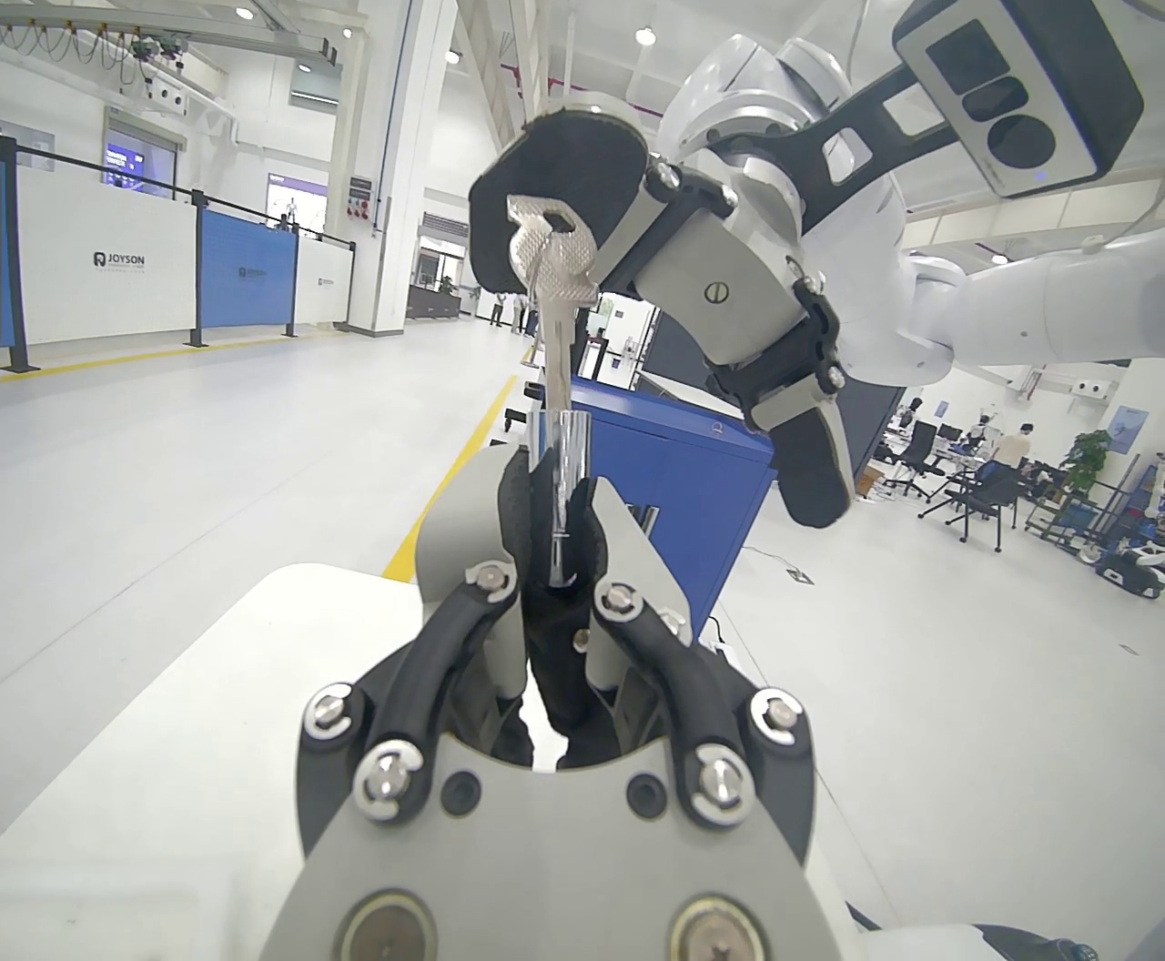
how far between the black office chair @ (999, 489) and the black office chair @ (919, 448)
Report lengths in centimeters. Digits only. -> 112.7
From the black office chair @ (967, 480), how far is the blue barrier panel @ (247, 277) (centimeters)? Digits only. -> 728.6
